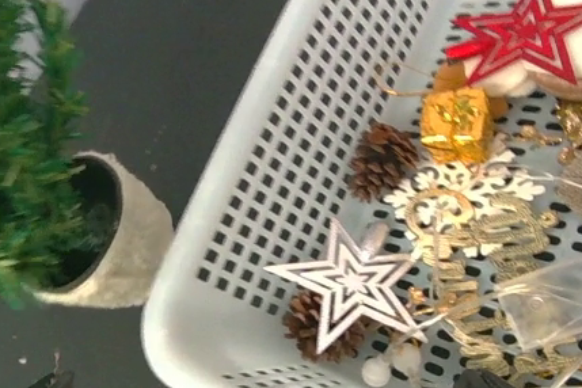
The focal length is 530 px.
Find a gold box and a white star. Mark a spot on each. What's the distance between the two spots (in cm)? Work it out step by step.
Gold box: at (456, 121), depth ~ 29.0 cm
White star: at (353, 280), depth ~ 29.4 cm
Difference in the image plane ~ 10.4 cm
Depth difference = 29.4 - 29.0 = 0.4 cm
Total distance = sqrt(difference in the image plane**2 + depth difference**2) = sqrt(10.4**2 + 0.4**2) = 10.4 cm
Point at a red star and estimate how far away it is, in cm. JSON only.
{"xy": [529, 26], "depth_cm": 30.3}
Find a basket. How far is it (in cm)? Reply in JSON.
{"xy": [234, 335], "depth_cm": 28.2}
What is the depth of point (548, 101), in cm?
30.4
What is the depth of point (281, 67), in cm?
29.2
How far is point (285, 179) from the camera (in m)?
0.31
